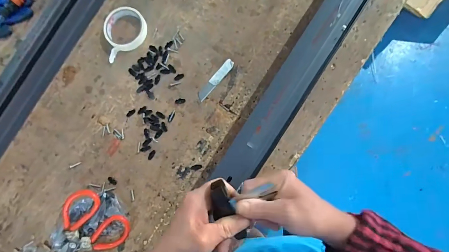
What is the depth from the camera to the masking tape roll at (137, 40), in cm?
55.5
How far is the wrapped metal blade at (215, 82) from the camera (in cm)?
53.6
